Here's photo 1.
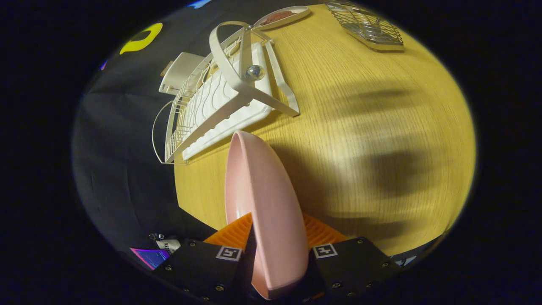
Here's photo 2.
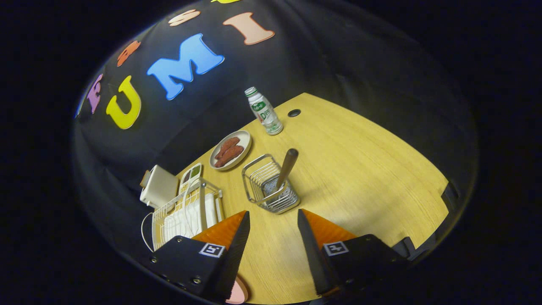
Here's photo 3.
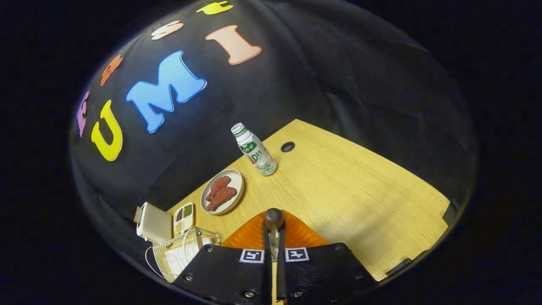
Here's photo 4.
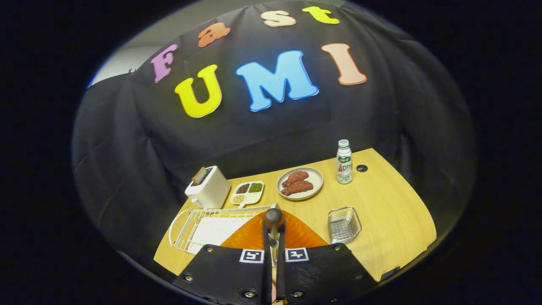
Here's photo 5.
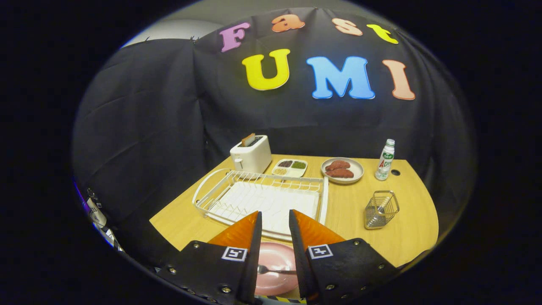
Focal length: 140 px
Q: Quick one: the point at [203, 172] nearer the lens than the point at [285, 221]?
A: no
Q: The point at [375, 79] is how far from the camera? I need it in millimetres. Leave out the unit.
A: 470
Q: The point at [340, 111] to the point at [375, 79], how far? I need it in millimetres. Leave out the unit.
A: 331
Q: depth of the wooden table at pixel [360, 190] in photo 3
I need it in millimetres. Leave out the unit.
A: 255
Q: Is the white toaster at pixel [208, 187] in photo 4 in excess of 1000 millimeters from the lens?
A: no
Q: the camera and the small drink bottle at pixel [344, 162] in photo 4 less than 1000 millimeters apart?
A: yes
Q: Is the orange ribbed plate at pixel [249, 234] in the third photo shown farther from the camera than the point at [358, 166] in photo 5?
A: no
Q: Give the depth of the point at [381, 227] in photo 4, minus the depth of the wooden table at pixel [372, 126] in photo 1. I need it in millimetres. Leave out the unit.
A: 158
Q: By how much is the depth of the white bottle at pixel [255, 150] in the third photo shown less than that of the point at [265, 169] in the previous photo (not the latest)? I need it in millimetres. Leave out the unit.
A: 449
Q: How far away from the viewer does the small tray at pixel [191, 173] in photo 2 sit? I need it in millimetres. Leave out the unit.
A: 566
